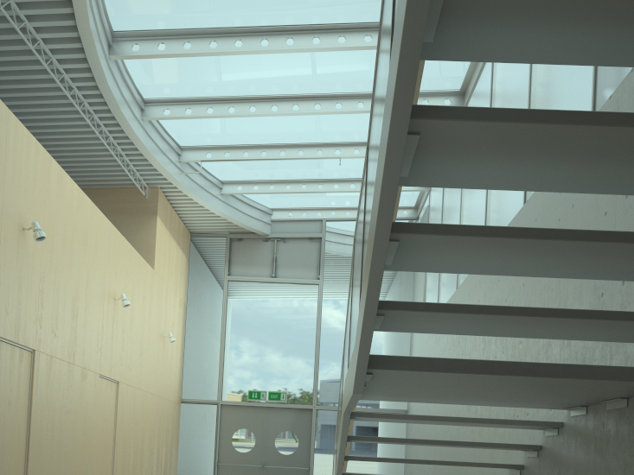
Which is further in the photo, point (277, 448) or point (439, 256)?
point (277, 448)

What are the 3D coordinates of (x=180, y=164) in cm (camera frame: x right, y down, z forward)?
(-225, -113, 1278)

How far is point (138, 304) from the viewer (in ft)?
38.1

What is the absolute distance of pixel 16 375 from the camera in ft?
23.1

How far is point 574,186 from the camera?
250 cm

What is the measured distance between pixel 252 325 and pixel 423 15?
45.6 ft

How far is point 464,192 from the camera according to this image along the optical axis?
10.5 metres

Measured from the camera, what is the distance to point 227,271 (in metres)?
15.7

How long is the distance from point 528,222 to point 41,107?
6481 millimetres

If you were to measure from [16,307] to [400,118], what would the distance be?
19.6ft

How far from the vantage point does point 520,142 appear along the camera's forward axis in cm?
222

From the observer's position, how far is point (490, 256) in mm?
2740

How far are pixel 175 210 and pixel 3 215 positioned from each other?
24.9ft

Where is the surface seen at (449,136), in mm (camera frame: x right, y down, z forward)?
(366, -266, 2200)

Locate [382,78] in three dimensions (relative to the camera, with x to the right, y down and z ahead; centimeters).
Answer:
(24, -55, 293)

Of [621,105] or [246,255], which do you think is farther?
[246,255]

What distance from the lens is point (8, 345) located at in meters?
6.90

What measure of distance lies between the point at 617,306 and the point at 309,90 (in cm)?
718

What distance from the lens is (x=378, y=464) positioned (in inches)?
572

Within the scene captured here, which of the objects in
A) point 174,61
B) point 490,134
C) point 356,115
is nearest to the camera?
point 490,134

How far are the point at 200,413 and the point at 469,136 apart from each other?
44.4ft

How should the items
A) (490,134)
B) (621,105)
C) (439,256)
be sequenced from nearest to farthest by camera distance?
(490,134) → (439,256) → (621,105)

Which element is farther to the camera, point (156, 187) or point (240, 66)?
point (156, 187)
